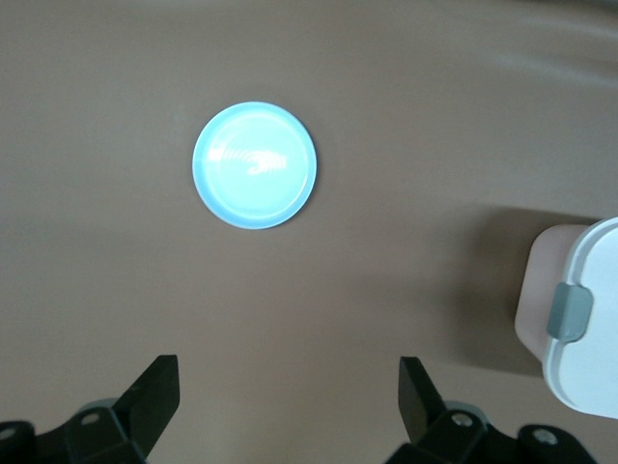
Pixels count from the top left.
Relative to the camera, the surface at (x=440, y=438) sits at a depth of 9.7 centimeters.
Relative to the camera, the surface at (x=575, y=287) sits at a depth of 41.4 centimeters.
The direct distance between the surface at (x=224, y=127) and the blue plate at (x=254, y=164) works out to 7.1 centimeters.
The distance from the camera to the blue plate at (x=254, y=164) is 56.4 centimeters.
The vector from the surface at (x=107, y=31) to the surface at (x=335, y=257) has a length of 48.5 centimeters.
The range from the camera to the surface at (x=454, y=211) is 56.4 centimeters.
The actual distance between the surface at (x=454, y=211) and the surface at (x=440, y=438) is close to 50.9 centimeters.
